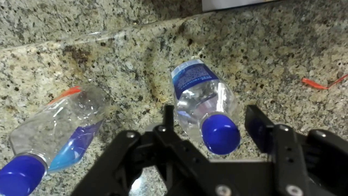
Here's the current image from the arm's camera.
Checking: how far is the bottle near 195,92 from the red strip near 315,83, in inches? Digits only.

10.9

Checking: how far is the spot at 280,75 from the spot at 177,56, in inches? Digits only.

7.1

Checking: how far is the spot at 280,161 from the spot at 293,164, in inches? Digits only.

0.2

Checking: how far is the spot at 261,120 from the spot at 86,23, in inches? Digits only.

14.8

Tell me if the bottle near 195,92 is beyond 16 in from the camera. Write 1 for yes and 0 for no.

0

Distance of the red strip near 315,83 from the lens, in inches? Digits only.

13.8

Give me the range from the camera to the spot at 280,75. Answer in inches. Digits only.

13.4

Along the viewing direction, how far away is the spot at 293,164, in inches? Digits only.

3.3

